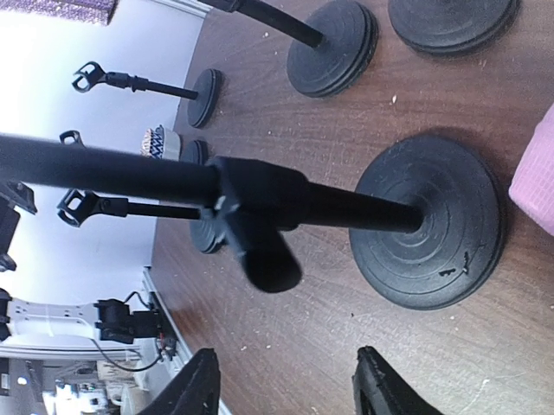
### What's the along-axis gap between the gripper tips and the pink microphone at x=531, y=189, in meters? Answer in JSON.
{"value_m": 0.031}

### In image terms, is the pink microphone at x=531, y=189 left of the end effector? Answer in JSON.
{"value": false}

